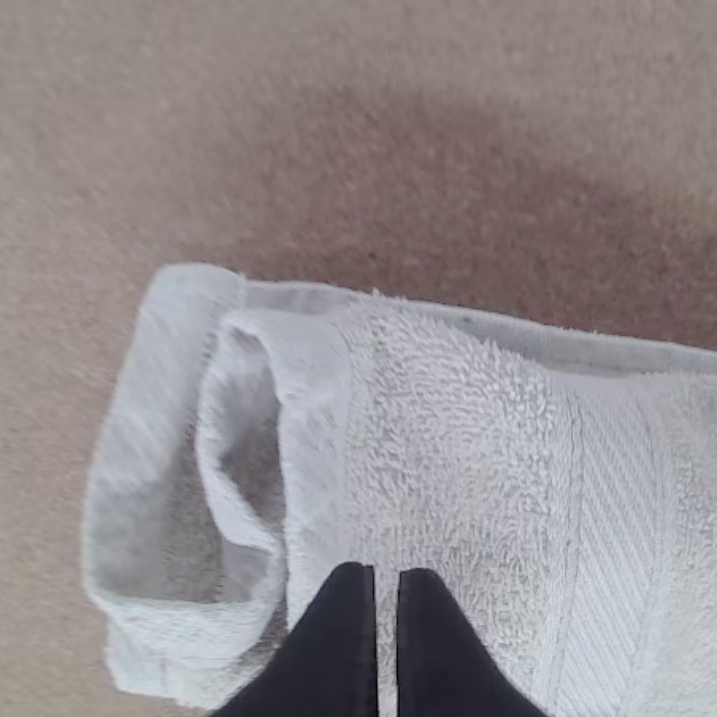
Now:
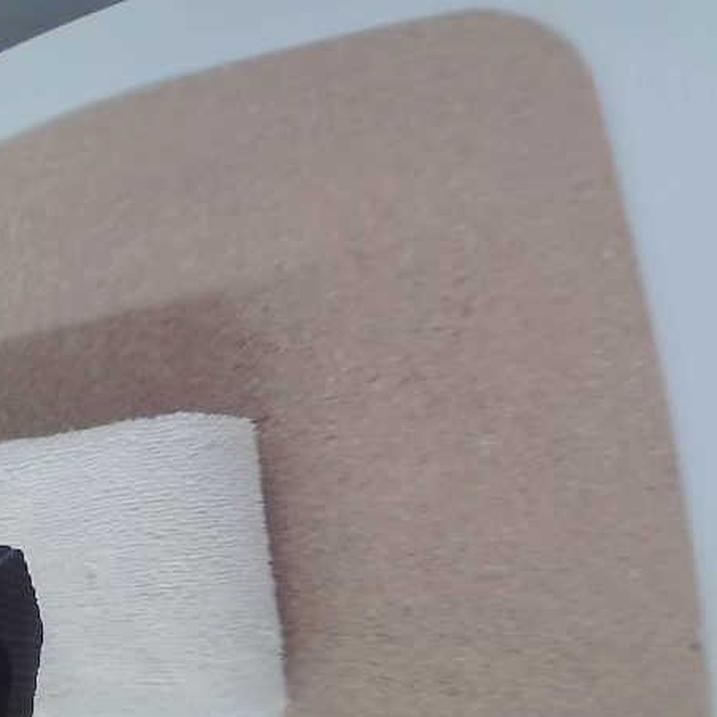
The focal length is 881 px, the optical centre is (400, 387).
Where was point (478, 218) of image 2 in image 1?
out of view
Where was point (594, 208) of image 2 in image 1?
out of view
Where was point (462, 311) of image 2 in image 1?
out of view
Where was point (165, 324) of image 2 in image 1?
out of view
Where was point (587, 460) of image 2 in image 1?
out of view
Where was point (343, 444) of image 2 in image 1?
out of view
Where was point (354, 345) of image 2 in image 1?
out of view
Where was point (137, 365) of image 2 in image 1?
out of view
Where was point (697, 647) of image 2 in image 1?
out of view
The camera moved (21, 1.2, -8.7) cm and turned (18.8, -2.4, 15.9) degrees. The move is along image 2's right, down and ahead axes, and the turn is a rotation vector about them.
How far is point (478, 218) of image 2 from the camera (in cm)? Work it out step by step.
In image 1: out of view, so can't triangulate
Depth by eye ≈ 28.5 cm
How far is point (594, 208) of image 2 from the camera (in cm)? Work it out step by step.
In image 1: out of view, so can't triangulate
Depth by eye ≈ 28.1 cm
